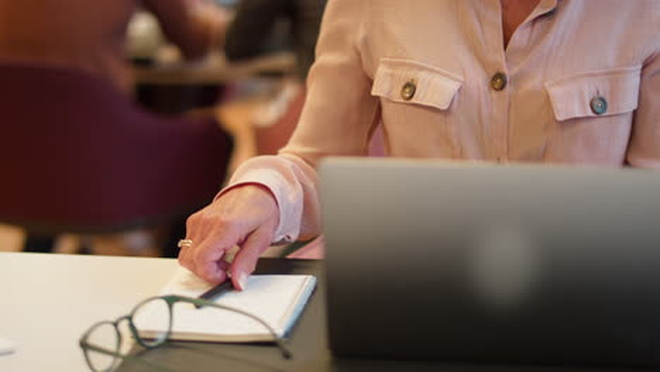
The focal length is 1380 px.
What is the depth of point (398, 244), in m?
1.10
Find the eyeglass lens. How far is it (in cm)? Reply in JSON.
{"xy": [153, 321], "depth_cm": 125.6}
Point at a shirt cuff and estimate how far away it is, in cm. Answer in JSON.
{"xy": [279, 196], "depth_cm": 143.8}
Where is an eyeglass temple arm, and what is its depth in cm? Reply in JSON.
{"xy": [240, 312], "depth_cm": 123.1}
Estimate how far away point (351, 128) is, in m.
1.62
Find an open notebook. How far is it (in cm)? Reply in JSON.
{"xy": [227, 323], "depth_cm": 125.6}
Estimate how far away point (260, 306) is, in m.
1.29
